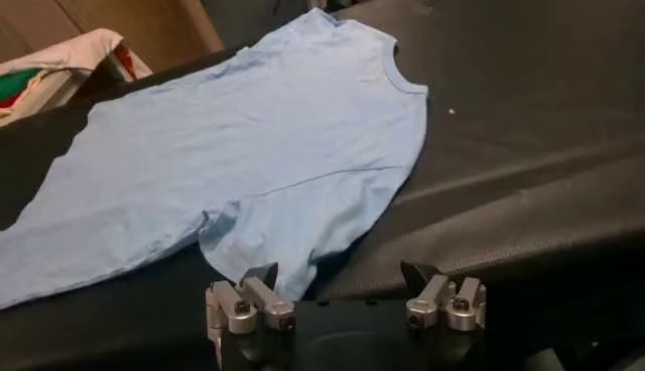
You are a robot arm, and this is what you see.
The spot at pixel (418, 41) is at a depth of 19.3 inches.
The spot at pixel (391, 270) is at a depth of 10.1 inches.
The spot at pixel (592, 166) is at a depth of 10.6 inches.
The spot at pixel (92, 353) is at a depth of 11.2 inches.
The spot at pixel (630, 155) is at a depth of 10.5 inches.
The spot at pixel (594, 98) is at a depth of 12.5 inches.
